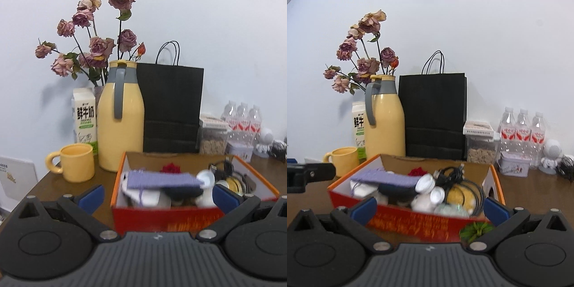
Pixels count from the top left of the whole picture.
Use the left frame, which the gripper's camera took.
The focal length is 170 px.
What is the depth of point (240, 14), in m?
0.54
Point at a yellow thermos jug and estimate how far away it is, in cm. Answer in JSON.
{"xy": [121, 128], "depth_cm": 43.8}
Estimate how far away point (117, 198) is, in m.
0.27
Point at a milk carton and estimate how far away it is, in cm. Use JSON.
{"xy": [85, 117], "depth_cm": 51.6}
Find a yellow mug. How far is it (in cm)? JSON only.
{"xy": [77, 162], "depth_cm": 38.7}
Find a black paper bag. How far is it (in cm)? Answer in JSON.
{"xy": [171, 110], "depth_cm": 57.6}
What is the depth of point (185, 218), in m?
0.25
